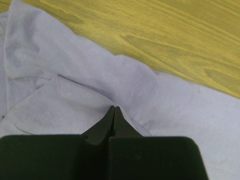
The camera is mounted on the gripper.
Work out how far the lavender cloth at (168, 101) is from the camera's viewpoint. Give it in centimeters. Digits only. 19.4
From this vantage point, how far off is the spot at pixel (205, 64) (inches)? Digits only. 7.8
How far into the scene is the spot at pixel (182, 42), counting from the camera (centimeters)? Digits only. 19.1
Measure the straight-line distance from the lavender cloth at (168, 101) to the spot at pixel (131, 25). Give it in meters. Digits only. 0.109
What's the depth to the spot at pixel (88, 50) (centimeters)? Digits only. 17.5
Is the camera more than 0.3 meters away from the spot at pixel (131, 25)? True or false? false
